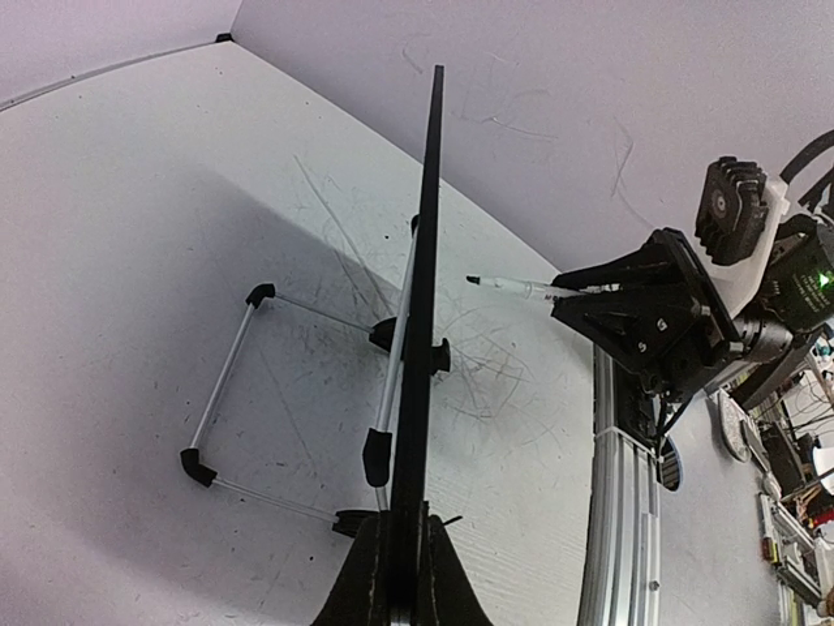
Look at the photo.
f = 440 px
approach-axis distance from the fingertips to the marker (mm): 150
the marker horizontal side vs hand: right
